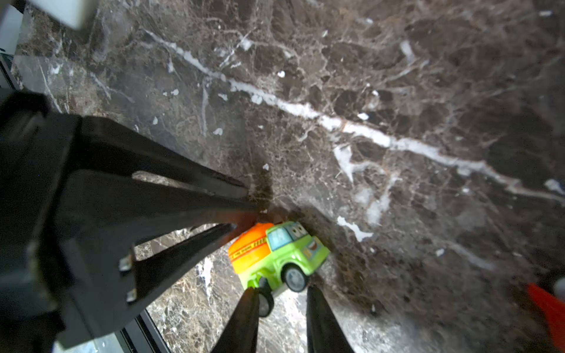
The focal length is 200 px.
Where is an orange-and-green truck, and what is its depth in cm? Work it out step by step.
Pixel: (275, 254)
Endpoints: (229, 257), (327, 256)
Apparent size = sqrt((327 - 229)^2 + (257 - 256)^2) = 98 px
Actual size ≈ 5.2 cm
Depth = focal length * actual size / apparent size = 200 * 5.2 / 98 = 10.6 cm
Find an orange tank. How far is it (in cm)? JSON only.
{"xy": [250, 249], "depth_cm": 10.4}
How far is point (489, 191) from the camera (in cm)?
8.5
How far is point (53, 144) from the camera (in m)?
0.071
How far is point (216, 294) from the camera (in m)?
0.147
